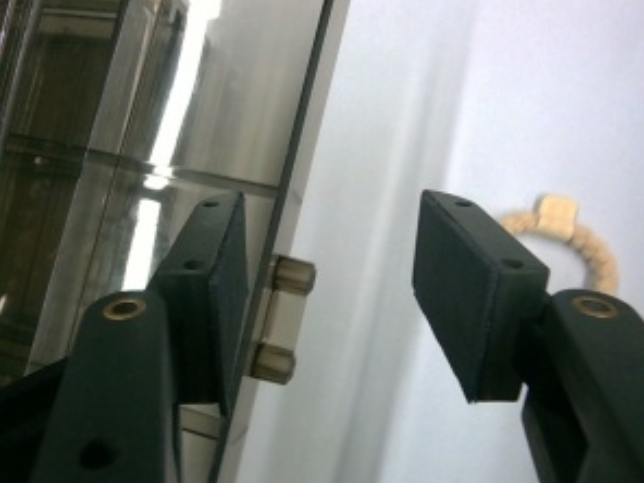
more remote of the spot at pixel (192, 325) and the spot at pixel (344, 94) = The spot at pixel (344, 94).
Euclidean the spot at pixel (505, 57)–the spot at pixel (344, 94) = 7.4 cm.
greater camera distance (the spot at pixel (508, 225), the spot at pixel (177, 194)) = The spot at pixel (177, 194).
